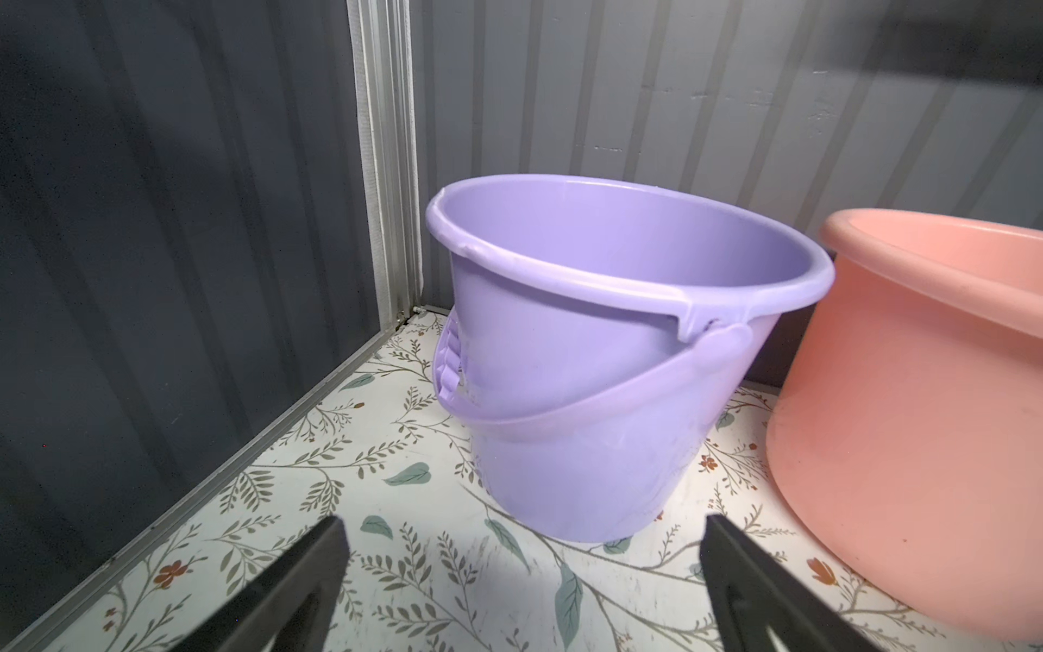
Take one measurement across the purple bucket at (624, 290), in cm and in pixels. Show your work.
True size ≈ 16.5 cm
Opposite edges: (431, 202), (716, 418)
Apparent size = √((716 - 431)² + (418 - 202)²) = 358 px
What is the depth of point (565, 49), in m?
0.34
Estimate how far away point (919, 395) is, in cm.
17.4
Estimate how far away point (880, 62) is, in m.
0.29
